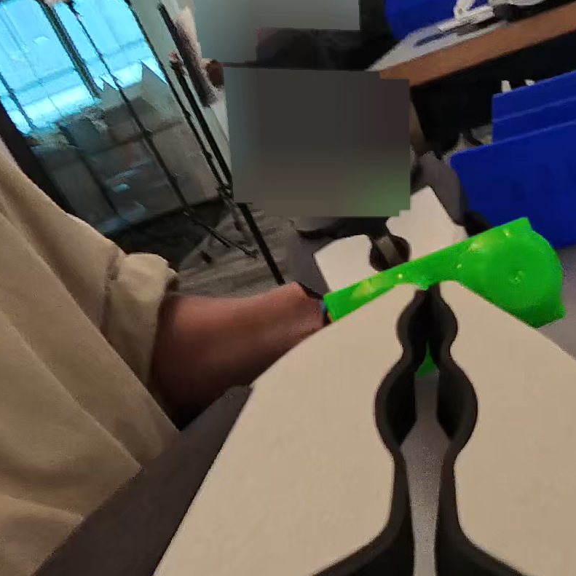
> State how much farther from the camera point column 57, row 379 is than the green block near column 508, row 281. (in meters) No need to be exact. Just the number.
0.20
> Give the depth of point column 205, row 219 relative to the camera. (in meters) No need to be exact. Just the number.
4.78
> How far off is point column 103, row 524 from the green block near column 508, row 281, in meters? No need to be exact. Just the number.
0.12
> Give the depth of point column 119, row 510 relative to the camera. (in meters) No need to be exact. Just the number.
0.08
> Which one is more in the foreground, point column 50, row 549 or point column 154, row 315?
point column 50, row 549
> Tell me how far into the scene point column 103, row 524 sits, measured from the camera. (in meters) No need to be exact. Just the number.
0.08
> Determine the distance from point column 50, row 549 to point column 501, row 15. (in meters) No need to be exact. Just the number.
0.79
